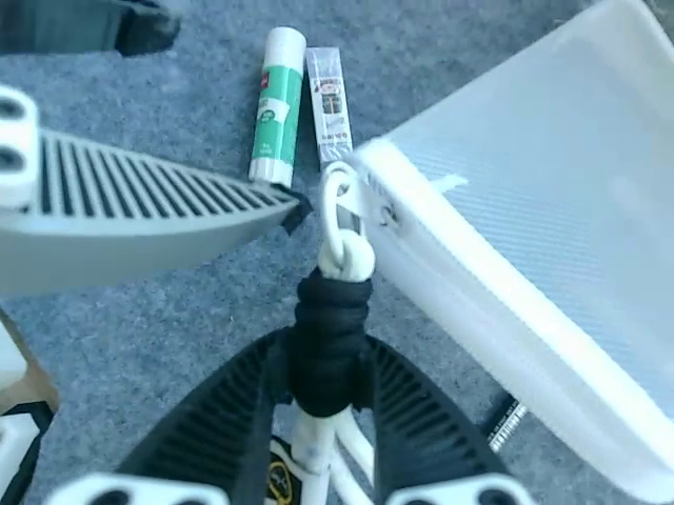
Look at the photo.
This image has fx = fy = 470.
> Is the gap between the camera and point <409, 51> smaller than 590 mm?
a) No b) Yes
b
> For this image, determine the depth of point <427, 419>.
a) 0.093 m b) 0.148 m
a
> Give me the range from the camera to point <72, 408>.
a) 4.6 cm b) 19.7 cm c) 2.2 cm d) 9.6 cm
b
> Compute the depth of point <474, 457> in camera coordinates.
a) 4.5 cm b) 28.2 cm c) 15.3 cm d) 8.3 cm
d
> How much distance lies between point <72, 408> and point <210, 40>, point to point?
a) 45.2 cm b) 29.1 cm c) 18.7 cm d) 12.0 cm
c
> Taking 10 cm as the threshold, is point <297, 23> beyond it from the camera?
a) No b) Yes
b
